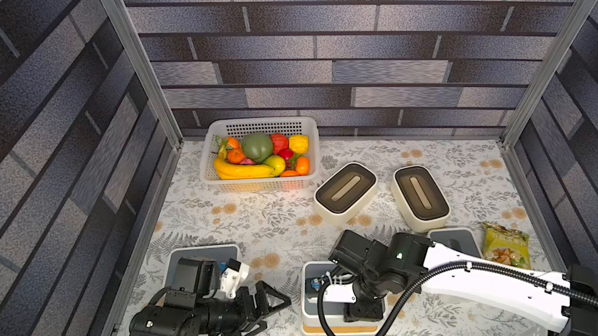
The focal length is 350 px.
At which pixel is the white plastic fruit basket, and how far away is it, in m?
(241, 153), 1.097 m
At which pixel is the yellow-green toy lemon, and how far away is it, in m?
(276, 161), 1.061 m
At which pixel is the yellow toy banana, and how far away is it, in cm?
(225, 171), 102.0 cm
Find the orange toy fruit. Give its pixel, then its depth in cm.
(302, 165), 108.5 cm
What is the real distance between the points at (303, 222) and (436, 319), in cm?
43.4
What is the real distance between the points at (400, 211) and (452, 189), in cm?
20.6
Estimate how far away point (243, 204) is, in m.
1.064
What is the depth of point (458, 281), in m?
0.477
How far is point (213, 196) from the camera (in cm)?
108.4
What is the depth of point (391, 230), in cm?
100.6
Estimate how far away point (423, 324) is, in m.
0.839
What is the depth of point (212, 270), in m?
0.602
